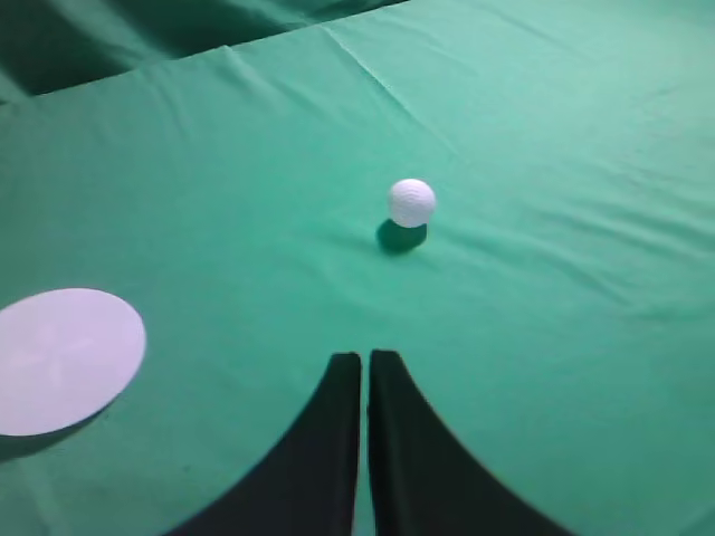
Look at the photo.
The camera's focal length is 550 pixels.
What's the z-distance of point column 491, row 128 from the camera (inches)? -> ~21.7 inches
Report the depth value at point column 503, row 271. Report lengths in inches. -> ~16.5 inches
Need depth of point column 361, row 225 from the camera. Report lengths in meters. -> ~0.465 meters
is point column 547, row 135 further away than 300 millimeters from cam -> Yes
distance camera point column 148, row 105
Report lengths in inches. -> ~24.7 inches
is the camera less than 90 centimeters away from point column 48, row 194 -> Yes
